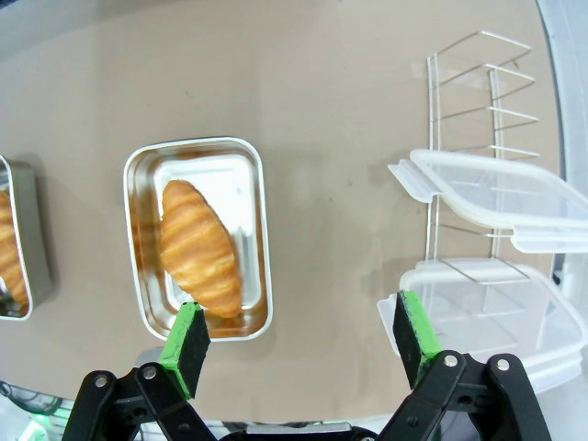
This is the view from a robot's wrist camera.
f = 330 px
Between pixel (100, 387) and pixel (185, 158), the one that comes first in depth is pixel (100, 387).
Seen from the camera, pixel (199, 119) lies at a depth of 321 millimeters.
Relative to the camera, pixel (518, 109) sits at a depth of 334 millimeters.
Straight-line distance, pixel (269, 161) to pixel (100, 387): 279 millimeters.
The scene depth at pixel (343, 407) is 377 millimeters.
The camera sees pixel (269, 161) at a depth of 331 millimeters.
Measured from the camera, pixel (505, 117) is 334 millimeters away.
